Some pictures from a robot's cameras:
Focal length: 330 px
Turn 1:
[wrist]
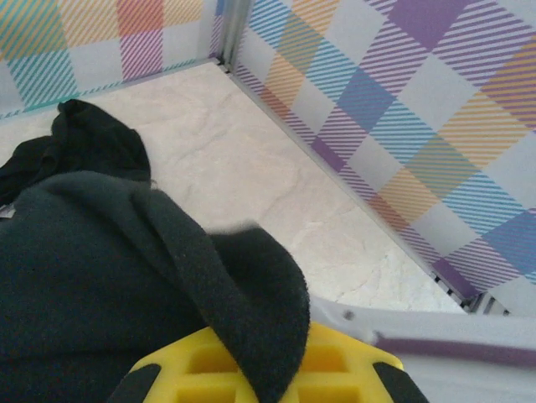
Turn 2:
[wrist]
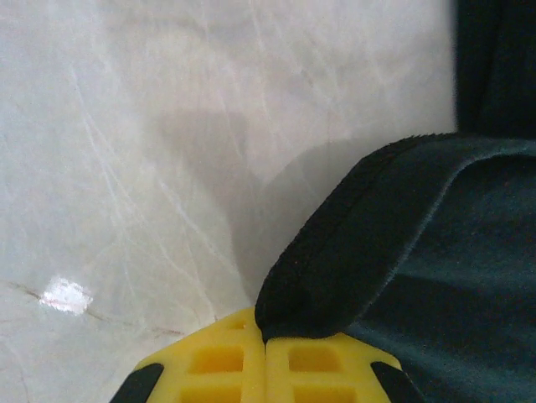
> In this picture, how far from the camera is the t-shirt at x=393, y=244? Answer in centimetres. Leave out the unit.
6.3
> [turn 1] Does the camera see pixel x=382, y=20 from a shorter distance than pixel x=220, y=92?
yep
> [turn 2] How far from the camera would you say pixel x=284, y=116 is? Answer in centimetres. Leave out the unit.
9.8
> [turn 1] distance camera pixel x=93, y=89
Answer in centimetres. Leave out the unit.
60.2
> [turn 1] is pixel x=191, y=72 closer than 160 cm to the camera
yep
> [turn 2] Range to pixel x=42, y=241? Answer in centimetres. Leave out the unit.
9.0
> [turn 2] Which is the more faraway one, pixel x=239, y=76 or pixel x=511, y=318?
pixel x=511, y=318
